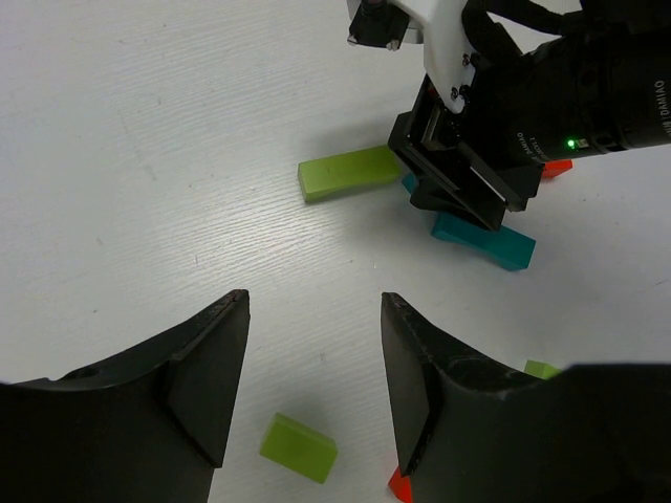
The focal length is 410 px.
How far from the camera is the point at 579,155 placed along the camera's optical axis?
197mm

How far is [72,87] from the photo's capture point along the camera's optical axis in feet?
1.051

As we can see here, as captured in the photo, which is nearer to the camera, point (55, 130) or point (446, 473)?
point (446, 473)

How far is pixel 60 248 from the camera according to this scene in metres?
0.304

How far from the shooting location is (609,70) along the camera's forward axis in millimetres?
165

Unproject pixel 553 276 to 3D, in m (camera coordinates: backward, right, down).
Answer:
(-0.347, 0.191, 0.017)

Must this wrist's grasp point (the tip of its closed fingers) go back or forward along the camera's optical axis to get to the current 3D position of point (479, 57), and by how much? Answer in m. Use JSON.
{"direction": "forward", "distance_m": 0.057}

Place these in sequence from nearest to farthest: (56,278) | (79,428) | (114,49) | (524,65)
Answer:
(79,428) → (524,65) → (56,278) → (114,49)

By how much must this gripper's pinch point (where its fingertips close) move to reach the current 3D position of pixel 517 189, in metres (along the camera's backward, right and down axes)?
(-0.091, 0.117, -0.056)

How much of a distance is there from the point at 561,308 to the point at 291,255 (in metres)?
0.230

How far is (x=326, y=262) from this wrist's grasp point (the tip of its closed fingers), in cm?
17.7

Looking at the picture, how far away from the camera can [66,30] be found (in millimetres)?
325

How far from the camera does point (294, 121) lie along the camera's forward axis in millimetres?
338

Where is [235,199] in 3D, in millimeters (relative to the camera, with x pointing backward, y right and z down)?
(-324, -73, -44)

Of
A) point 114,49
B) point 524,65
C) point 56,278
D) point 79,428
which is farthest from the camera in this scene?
point 114,49

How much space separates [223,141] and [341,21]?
14.9cm

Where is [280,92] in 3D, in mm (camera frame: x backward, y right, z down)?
(-339, -39, -135)

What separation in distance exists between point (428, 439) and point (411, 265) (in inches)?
10.30

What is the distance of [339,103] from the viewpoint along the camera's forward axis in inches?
13.55

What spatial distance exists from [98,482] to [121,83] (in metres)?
0.341

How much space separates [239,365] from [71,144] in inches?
10.86

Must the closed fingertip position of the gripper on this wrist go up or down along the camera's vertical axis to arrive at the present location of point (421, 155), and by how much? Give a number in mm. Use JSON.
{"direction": "up", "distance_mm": 69}

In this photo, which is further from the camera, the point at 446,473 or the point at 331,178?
the point at 331,178

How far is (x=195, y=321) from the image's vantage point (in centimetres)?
11.1

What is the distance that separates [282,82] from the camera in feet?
1.118

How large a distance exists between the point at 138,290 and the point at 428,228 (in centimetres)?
23.2

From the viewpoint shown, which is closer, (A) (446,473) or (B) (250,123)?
(A) (446,473)
